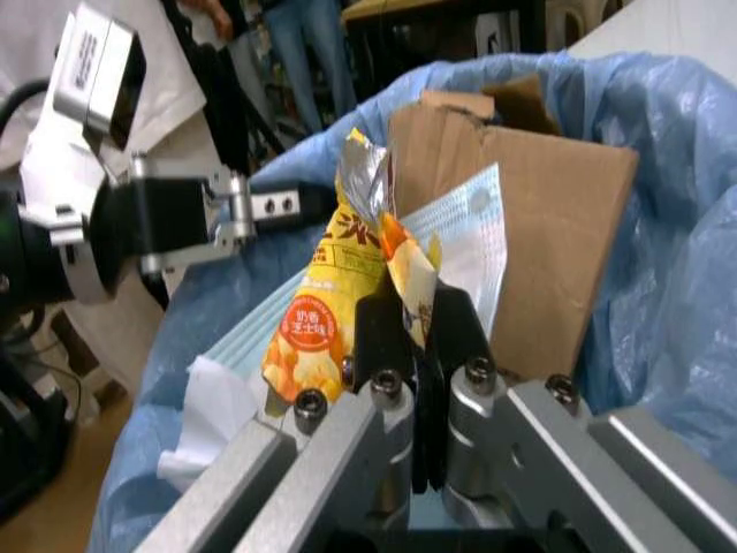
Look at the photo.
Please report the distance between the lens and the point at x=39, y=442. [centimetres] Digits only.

154.8

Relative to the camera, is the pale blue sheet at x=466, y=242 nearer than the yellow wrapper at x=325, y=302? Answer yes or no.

no

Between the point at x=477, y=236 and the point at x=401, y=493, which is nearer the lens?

point at x=401, y=493

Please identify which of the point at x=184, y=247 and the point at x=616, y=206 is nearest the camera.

point at x=616, y=206

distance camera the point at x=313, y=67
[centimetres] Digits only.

218.1

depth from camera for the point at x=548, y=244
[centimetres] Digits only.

17.1

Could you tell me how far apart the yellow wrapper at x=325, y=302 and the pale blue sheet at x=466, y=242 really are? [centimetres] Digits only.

7.7

